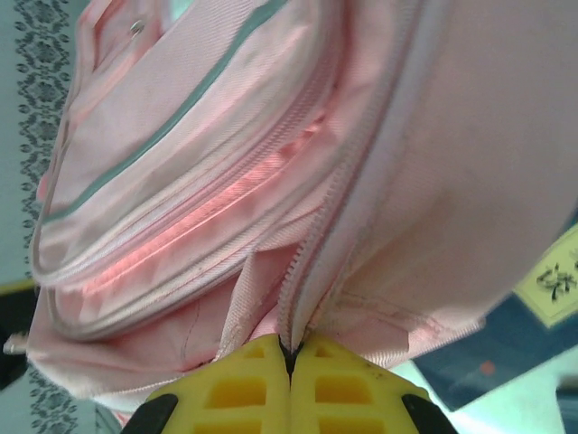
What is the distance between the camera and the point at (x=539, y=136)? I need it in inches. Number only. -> 6.3
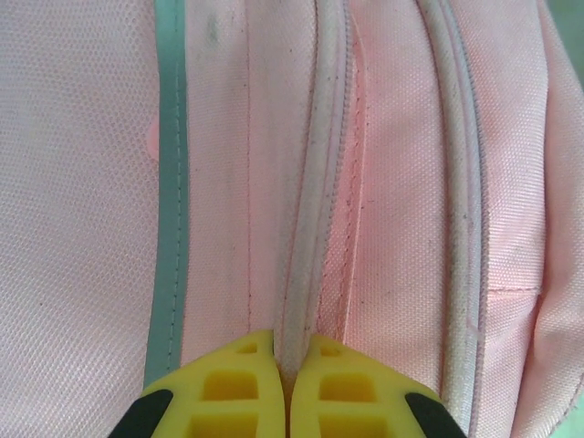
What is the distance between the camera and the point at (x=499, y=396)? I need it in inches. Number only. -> 4.3
